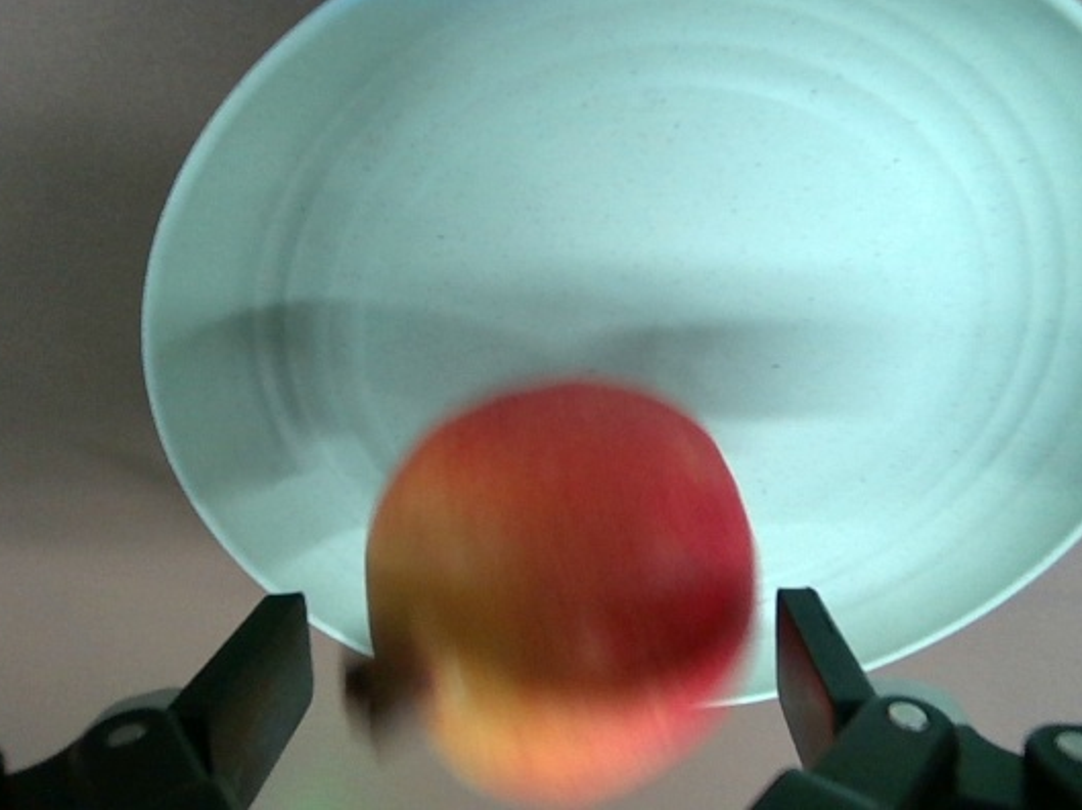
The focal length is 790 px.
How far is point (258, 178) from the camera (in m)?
0.151
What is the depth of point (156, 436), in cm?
20.3
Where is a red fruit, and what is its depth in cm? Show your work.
Location: (561, 553)
Endpoints: (367, 564), (750, 618)
Size in pixels = √((750 − 367)² + (618 − 564)²) = 387 px
Physical size ≈ 7.6 cm
Depth = focal length × physical size ÷ size in pixels = 790 × 7.6 ÷ 387 = 15.5 cm
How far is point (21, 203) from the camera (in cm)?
16.5
